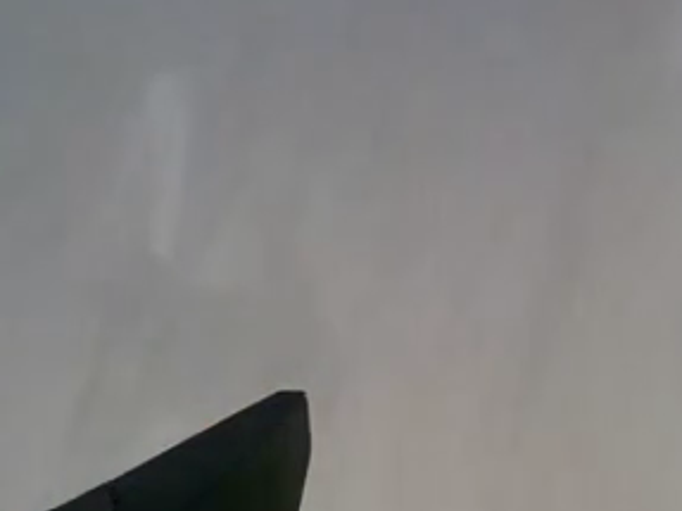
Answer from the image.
the depth at the spot at (367, 295)?
[A] 35.4 centimetres
[B] 20.4 centimetres
[C] 61.7 centimetres
=> B
Which of the spot at (336, 13) and the spot at (224, 269) is at the greater distance from the camera?
[A] the spot at (224, 269)
[B] the spot at (336, 13)
=> B
Please tell me the depth of the spot at (649, 36) as seen from the camera.
[A] 27.0 centimetres
[B] 17.6 centimetres
=> A
Is the gap between the camera and the spot at (110, 440) smaller than 8.8 centimetres?
[A] No
[B] Yes
=> A
is the spot at (74, 234) closer than 34 centimetres to the camera
[A] No
[B] Yes
=> B
Measure how far the spot at (62, 160) and the spot at (74, 234) are from each other.
[A] 11.2 centimetres
[B] 5.9 centimetres
[C] 21.2 centimetres
[D] 3.1 centimetres
=> D
Camera-to-spot at (62, 160) range?
[A] 6.7 centimetres
[B] 3.5 centimetres
[C] 12.7 centimetres
[D] 24.3 centimetres
=> D
